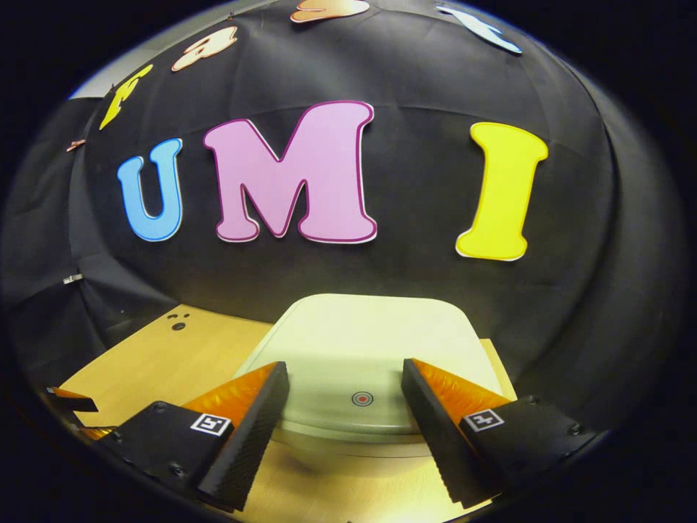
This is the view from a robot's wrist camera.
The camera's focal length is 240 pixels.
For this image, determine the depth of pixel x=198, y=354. Roughly 511 millimetres from the viewpoint.
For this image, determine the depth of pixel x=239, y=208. Roughly 432 millimetres from the viewpoint.
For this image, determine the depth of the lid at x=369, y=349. Roughly 192 millimetres from the viewpoint.
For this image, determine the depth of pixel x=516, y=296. Roughly 429 millimetres from the viewpoint.
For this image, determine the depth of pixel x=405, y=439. Roughly 102 millimetres from the viewpoint.
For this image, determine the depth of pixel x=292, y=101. Roughly 316 millimetres from the viewpoint.
